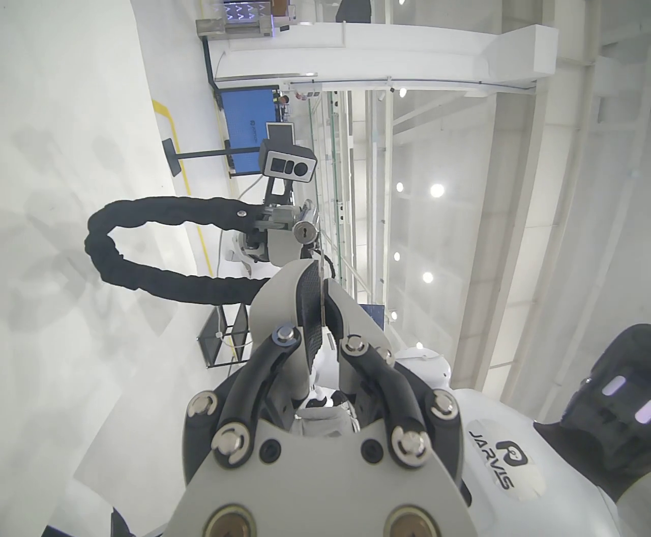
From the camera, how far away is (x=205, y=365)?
2.287 m

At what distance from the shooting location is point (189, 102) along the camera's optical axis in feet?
8.736

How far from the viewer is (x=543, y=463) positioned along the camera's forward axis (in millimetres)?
262

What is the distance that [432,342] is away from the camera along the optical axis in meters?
5.245

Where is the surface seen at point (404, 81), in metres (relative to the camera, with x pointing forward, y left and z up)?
(3.364, -1.190, 2.854)

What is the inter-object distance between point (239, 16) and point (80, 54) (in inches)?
161.58

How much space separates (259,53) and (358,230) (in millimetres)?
3806

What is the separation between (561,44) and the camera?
2.817 meters

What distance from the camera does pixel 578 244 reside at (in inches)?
135.04

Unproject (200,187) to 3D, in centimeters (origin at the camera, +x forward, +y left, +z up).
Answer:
(297.3, 150.9, 113.3)

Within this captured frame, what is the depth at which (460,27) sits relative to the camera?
10.777 feet

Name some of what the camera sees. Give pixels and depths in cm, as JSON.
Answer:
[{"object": "keyhole", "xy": [305, 232], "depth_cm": 20.0}]

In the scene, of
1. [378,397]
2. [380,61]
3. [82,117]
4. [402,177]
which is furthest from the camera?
[402,177]

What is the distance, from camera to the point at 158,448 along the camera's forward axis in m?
1.425

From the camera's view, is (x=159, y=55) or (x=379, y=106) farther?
(x=379, y=106)

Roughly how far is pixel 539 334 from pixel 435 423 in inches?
215.48

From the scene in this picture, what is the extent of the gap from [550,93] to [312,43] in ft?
11.137

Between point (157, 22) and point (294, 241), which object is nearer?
point (294, 241)
